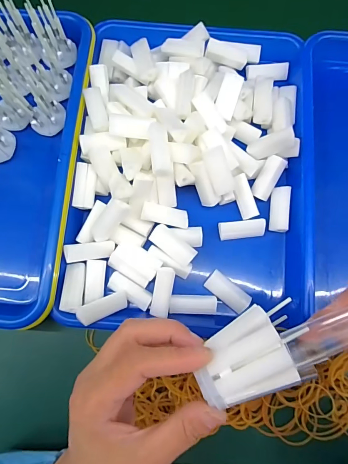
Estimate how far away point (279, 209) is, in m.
0.331
